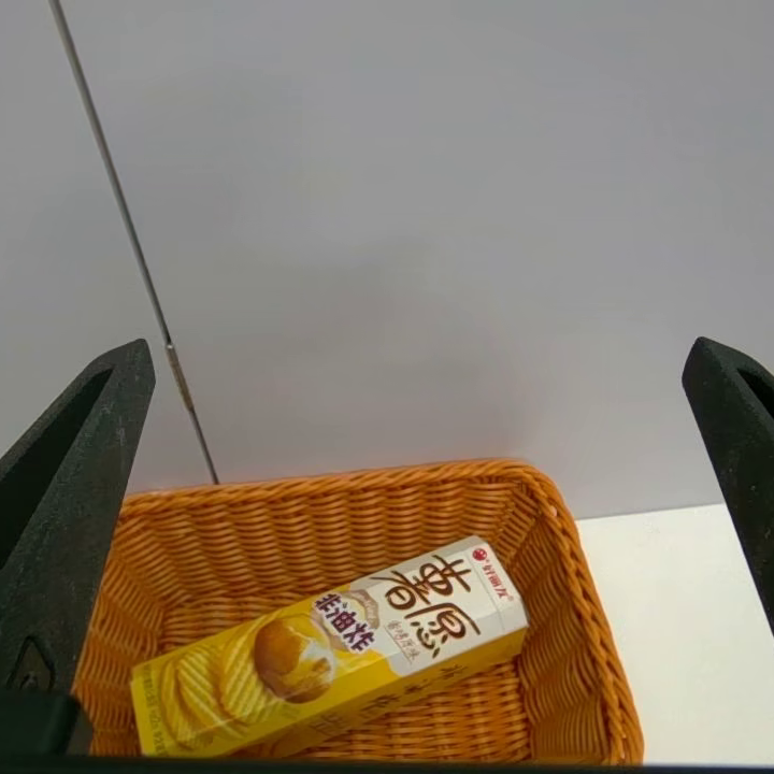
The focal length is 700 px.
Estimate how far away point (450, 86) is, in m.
0.28
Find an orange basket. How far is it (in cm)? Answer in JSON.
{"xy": [228, 549], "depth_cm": 45.9}
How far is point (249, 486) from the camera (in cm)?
44.3
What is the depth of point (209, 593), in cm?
47.9
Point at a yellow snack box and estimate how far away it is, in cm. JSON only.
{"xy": [257, 691], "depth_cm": 36.6}
